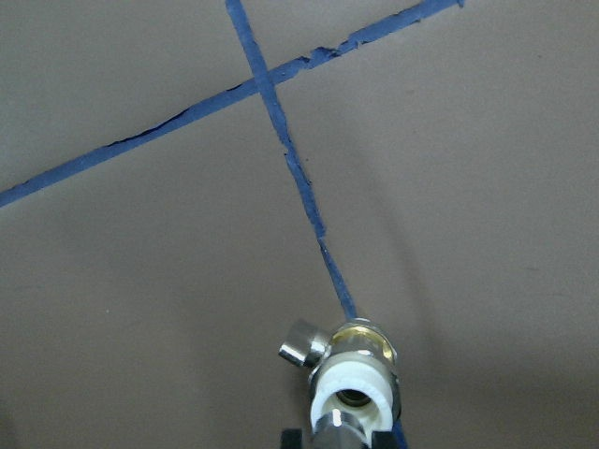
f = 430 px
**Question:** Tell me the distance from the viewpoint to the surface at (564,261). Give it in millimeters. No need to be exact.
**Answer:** 245mm

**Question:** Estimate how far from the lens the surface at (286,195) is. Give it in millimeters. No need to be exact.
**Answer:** 270mm

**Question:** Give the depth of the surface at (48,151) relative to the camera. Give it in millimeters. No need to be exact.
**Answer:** 296mm

